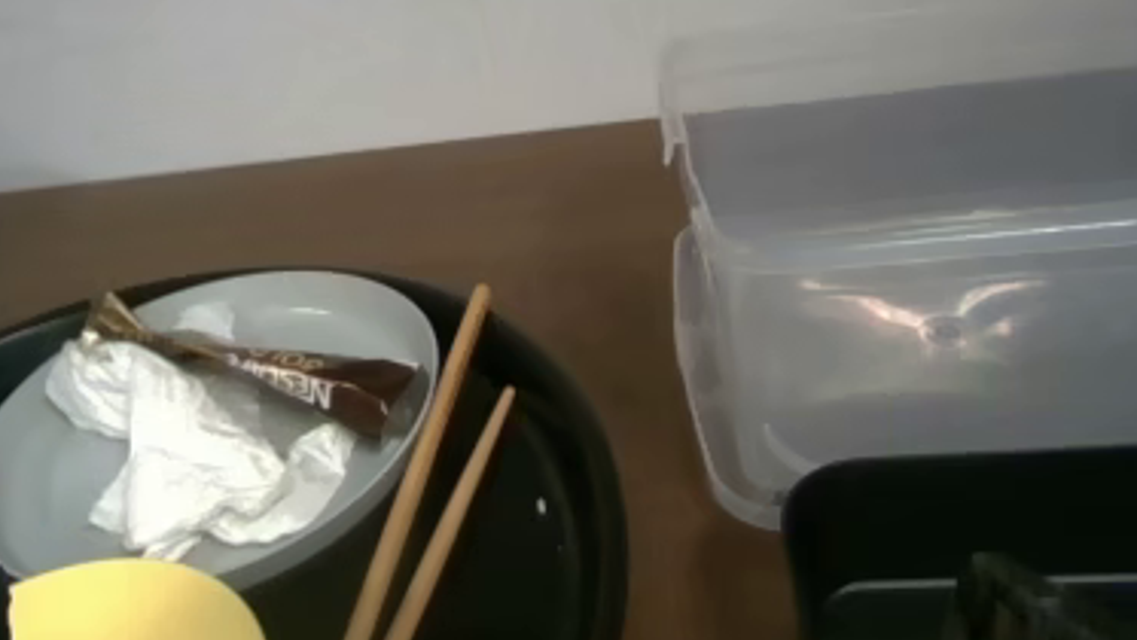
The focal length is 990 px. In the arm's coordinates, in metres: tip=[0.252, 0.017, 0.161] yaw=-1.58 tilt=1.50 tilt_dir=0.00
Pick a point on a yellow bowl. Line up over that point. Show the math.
Yellow bowl: at (129, 626)
Going straight down, the gripper lands: below the picture
Error right in the picture: about -0.122 m
Error up in the picture: about 0.126 m
Picture right, in the arm's axes = (cos(yaw), sin(yaw)) = (cos(-1.58), sin(-1.58)) = (-0.009, -1.000)
Picture up, in the arm's axes = (-sin(yaw), cos(yaw)) = (1.000, -0.009)
Move = error right * picture right + error up * picture up = -0.122 * (-0.009, -1.000) + 0.126 * (1.000, -0.009) = (0.127, 0.121) m
Goal = tip + move = (0.252, 0.017) + (0.127, 0.121) = (0.379, 0.138) m
Distance to move = sqrt(0.127^2 + 0.121^2) = 0.175 m
Lined up before the move (within 0.02 m)? 0.175 >= 0.02, so no
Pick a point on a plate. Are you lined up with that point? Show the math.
Plate: at (47, 464)
Going straight down, the gripper lands: below the picture
Error right in the picture: about -0.205 m
Error up in the picture: about 0.240 m
Picture right, in the arm's axes = (cos(yaw), sin(yaw)) = (cos(-1.58), sin(-1.58)) = (-0.009, -1.000)
Picture up, in the arm's axes = (-sin(yaw), cos(yaw)) = (1.000, -0.009)
Move = error right * picture right + error up * picture up = -0.205 * (-0.009, -1.000) + 0.240 * (1.000, -0.009) = (0.242, 0.203) m
Goal = tip + move = (0.252, 0.017) + (0.242, 0.203) = (0.494, 0.220) m
Distance to move = sqrt(0.242^2 + 0.203^2) = 0.316 m
Lined up (within 0.02 m)? 0.316 >= 0.02, so no
